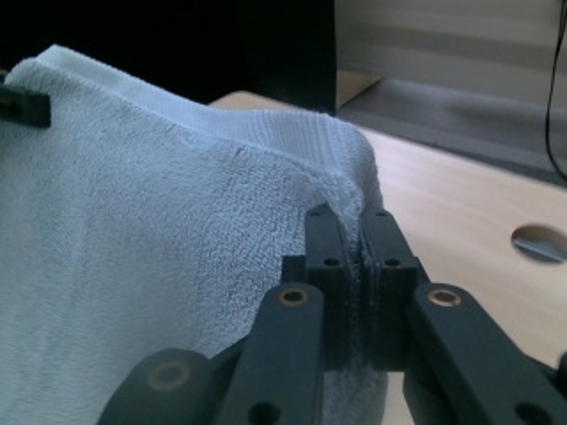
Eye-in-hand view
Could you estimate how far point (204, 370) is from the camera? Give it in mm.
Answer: 54 millimetres
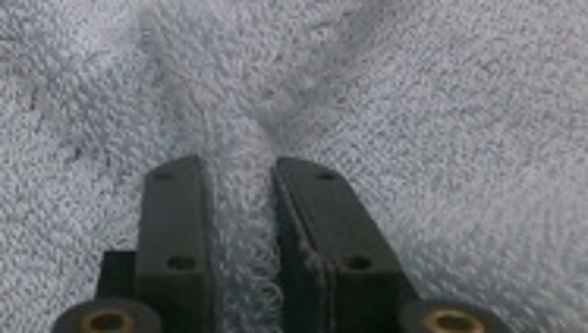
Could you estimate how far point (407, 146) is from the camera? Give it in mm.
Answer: 123 millimetres
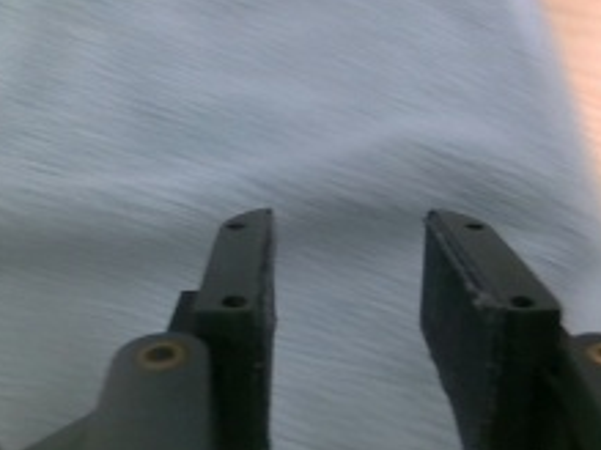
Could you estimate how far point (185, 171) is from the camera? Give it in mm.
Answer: 207 millimetres
